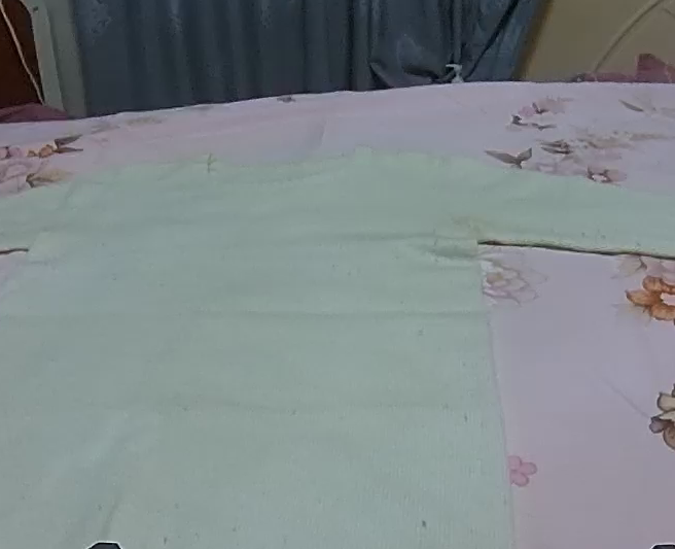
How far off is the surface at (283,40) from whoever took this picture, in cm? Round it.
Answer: 192 centimetres.
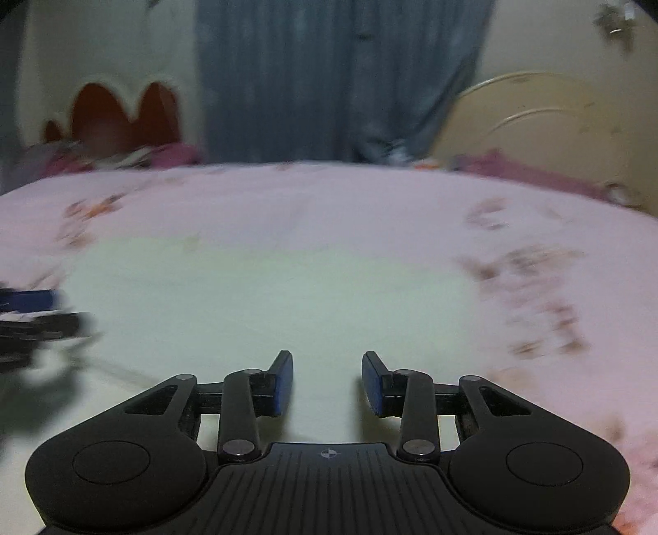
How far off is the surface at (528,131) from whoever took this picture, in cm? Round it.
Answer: 118 centimetres.
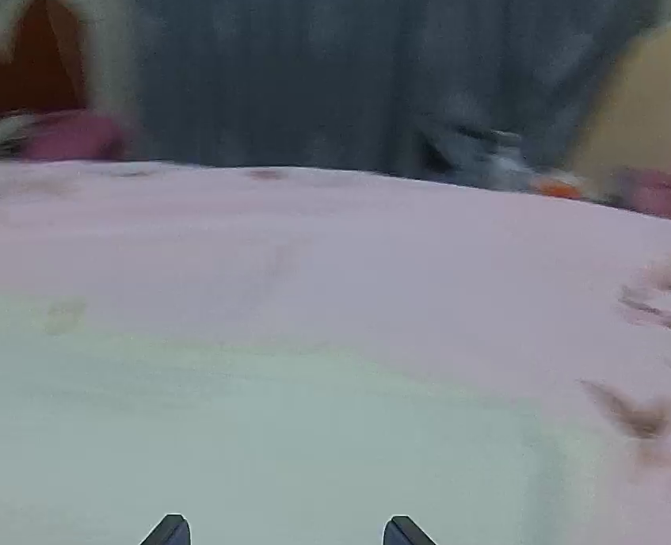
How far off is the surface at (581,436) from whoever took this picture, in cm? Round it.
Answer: 23 centimetres.
